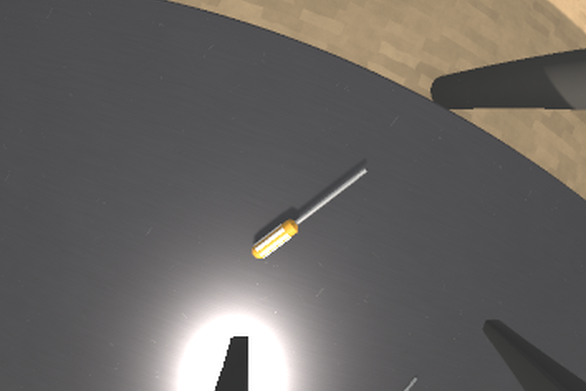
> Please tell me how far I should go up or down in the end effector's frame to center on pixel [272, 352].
down 15.0 centimetres
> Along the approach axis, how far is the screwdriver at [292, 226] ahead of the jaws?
18.2 centimetres
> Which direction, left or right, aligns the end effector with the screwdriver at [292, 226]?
left
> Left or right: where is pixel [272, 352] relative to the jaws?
left
